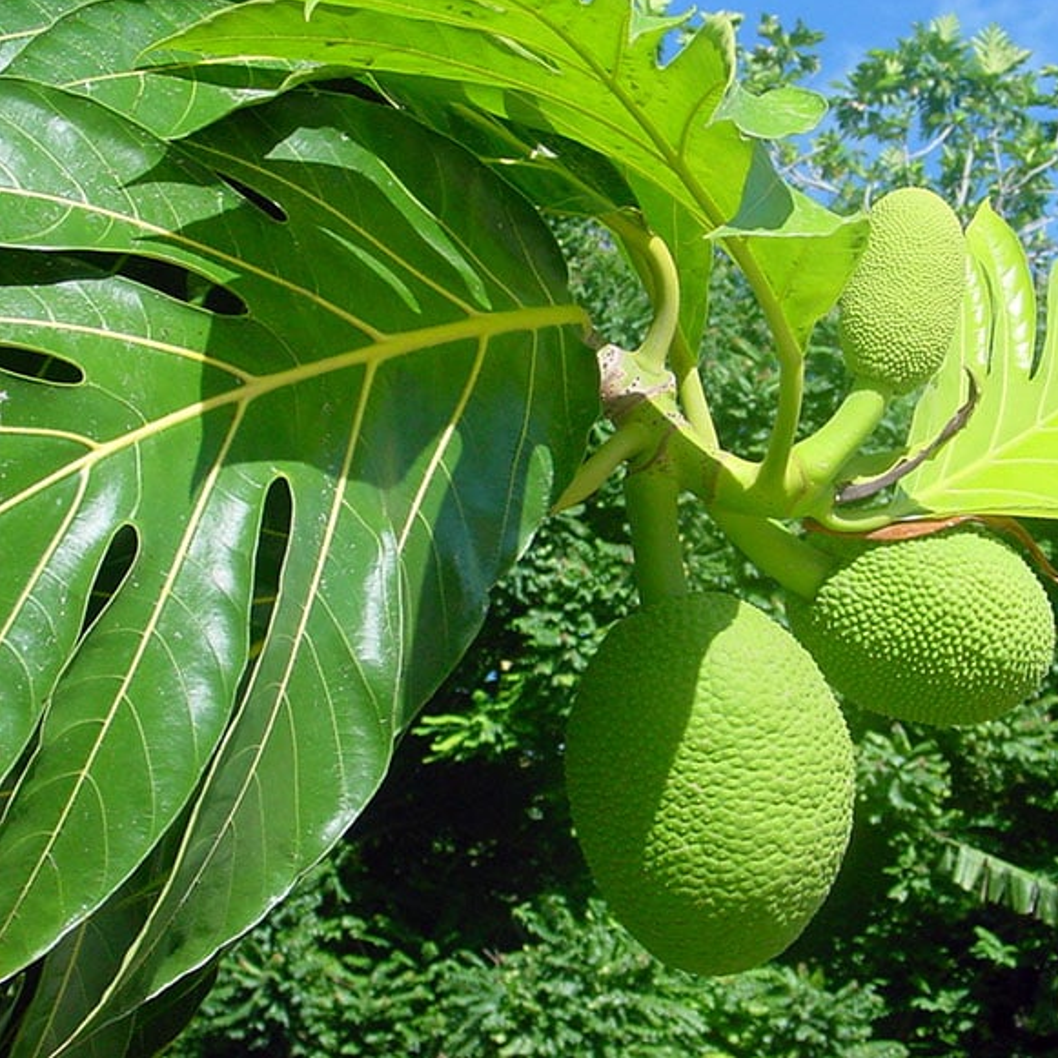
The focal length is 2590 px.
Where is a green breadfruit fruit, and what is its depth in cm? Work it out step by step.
Pixel: (707, 782)
Edges: (685, 596), (732, 971)
Span in the image = sqrt((732 - 685)^2 + (971 - 596)^2) = 378 px
Real span: about 16.1 cm
Depth = focal length * real span / span in the image = 2590 * 16.1 / 378 = 110.3 cm
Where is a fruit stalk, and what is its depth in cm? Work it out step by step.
Pixel: (656, 530)
Edges: (649, 463), (661, 600)
Span in the image = sqrt((661 - 649)^2 + (600 - 463)^2) = 138 px
Real span: about 6.3 cm
Depth = focal length * real span / span in the image = 2590 * 6.3 / 138 = 118.2 cm
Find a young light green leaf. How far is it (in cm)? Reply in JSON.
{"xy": [529, 64], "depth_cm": 96.2}
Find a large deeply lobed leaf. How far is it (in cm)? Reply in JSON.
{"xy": [70, 465], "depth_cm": 98.4}
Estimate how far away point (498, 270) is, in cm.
107.2
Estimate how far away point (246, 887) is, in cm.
97.3
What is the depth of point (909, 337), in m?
1.17
